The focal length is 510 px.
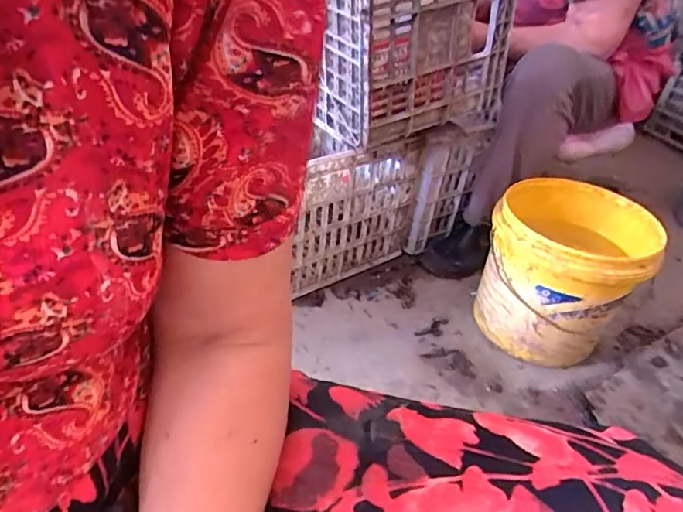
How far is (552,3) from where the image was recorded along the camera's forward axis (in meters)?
1.137

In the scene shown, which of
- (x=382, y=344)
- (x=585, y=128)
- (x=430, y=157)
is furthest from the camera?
(x=585, y=128)

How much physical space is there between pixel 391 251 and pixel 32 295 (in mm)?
1054

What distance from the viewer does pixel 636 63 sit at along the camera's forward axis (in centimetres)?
116.8

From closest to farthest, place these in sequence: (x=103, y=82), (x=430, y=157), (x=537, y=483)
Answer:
(x=103, y=82) → (x=537, y=483) → (x=430, y=157)

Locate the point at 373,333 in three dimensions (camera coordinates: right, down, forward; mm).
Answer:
(62, 153, 1004)

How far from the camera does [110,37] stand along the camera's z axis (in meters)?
0.160

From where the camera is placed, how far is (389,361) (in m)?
0.944

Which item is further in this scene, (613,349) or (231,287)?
(613,349)

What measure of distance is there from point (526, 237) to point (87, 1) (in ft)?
2.692

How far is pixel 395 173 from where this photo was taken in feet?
3.529

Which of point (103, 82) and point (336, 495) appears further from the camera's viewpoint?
point (336, 495)

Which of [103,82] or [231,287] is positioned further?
[231,287]

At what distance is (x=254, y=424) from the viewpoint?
268 mm

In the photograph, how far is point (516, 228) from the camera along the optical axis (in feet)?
2.921

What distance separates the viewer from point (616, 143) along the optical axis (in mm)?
1464

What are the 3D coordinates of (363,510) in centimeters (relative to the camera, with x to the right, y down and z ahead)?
(1.1, 13.2, 26.4)

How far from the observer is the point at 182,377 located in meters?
0.275

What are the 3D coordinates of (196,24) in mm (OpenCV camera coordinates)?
(-56, -90, 193)

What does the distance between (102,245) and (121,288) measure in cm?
2.2

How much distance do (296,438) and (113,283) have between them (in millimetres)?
151

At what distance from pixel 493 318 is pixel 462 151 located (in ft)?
1.278

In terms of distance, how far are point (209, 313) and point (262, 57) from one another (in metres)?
0.140
